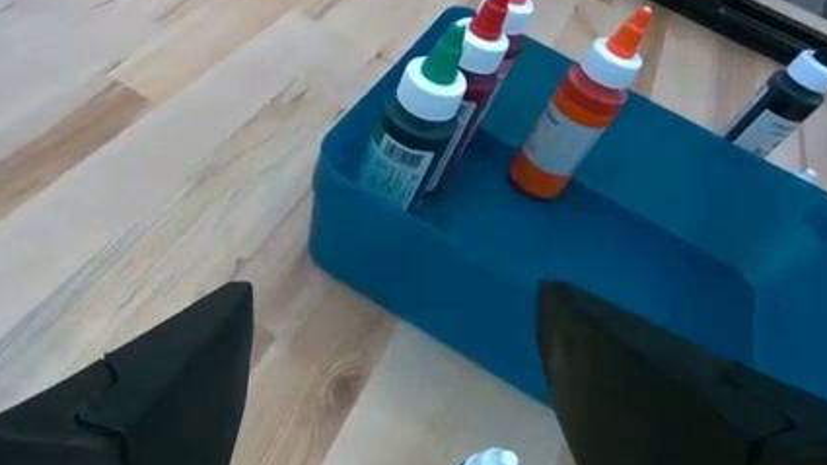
Image-frame direction for moving the red-tipped bottle @ <483, 37> into line with the gripper: left or right?
left
Someone wants to drag the white cap @ <431, 100> to the orange bottle @ <592, 96>. Do they drag it right or left in the picture?
right
The gripper should line up with the red-tipped bottle @ <483, 37>. Does that mean moving down or up in the image?
up
